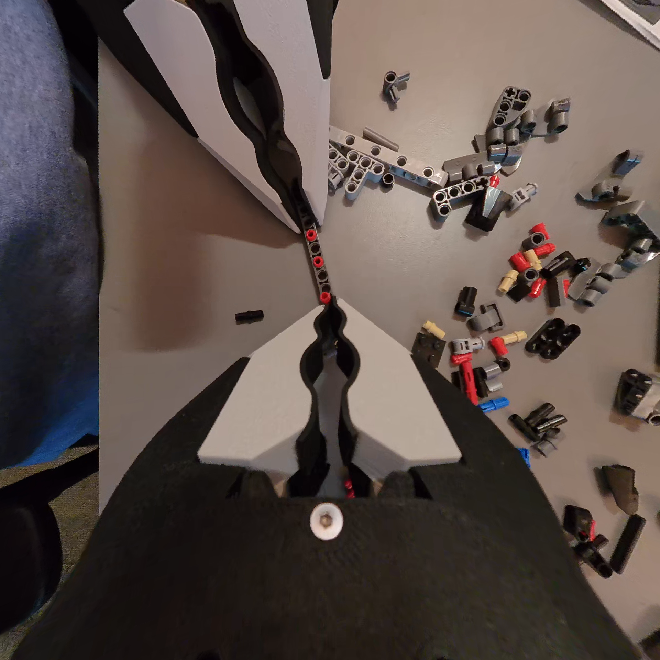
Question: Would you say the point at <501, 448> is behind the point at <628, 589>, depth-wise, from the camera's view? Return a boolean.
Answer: false

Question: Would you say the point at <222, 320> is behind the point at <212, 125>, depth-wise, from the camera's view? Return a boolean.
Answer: true

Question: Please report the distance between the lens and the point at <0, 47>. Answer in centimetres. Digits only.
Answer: 13.9

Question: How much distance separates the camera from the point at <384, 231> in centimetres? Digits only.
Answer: 16.3

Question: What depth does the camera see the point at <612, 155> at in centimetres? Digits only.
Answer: 15.4

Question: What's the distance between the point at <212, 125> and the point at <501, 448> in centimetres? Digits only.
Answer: 16.0

